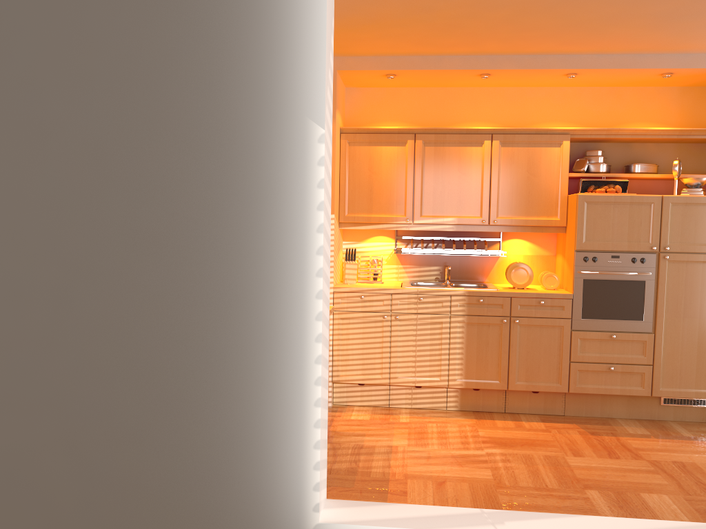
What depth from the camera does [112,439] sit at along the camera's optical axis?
1.20 m

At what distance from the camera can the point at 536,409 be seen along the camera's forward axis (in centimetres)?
473

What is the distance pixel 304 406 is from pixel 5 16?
93 centimetres

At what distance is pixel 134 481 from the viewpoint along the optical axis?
3.93 feet

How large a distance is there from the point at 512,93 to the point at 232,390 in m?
4.52

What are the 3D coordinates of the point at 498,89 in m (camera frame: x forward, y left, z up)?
(5.08, -1.21, 1.45)

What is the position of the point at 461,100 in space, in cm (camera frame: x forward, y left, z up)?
(512, -91, 137)

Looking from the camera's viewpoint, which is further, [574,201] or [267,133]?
[574,201]

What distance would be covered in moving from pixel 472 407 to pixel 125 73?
4149 mm

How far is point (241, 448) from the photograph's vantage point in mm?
1173

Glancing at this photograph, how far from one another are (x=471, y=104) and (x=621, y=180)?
134cm

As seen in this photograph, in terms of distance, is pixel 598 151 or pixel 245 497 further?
pixel 598 151

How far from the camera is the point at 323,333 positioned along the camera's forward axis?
1164mm

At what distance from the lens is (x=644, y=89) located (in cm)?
497

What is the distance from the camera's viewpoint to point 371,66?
4579mm

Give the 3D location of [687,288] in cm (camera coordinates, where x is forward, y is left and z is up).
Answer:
(448, -245, -17)

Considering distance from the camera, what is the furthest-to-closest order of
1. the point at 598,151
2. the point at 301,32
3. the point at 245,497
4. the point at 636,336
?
the point at 598,151
the point at 636,336
the point at 245,497
the point at 301,32

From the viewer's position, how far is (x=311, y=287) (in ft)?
3.73

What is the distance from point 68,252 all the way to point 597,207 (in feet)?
13.4

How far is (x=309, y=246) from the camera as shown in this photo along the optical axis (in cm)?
113

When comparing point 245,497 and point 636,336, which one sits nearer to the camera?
point 245,497

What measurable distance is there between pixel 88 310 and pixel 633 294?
13.8ft

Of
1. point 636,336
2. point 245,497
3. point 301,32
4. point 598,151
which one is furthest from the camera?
point 598,151
